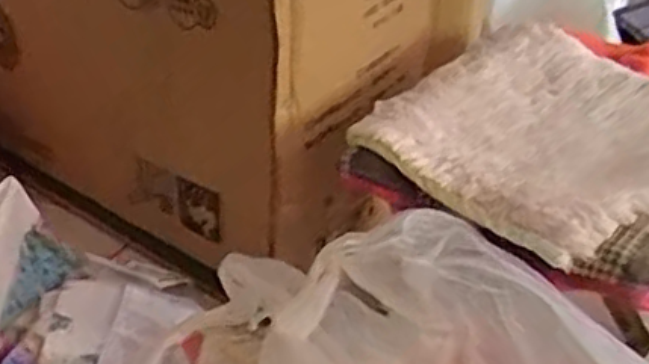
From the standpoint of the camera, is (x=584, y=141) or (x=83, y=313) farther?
(x=83, y=313)

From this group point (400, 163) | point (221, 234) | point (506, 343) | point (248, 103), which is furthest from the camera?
point (221, 234)

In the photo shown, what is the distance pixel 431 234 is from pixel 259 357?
0.168 meters

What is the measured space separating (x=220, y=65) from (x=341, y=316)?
25.0cm

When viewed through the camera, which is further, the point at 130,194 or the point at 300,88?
the point at 130,194

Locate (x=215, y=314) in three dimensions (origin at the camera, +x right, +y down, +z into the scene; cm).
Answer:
(-9.5, 11.6, 77.0)

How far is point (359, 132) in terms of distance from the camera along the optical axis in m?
0.737

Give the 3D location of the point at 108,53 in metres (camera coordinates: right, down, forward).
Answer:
(-0.214, -0.128, 0.873)

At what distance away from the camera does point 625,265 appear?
2.034ft

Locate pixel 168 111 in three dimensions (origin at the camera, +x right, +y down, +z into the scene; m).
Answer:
(-0.150, -0.069, 0.852)

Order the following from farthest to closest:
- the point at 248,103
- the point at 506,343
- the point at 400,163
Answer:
the point at 248,103
the point at 400,163
the point at 506,343

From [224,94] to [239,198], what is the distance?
0.106 meters

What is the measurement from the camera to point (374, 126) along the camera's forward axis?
0.721m

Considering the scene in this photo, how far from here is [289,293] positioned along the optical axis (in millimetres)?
686

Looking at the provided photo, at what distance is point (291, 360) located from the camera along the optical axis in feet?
2.158

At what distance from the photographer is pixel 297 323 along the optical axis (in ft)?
2.216

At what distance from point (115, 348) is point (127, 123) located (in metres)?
0.227

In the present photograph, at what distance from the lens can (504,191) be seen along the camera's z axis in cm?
66.2

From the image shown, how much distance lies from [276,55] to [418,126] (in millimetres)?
129

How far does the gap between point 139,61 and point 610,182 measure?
440 millimetres

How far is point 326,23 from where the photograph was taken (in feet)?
2.486

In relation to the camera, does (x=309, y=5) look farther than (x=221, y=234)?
No

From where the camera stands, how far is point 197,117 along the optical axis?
831 mm
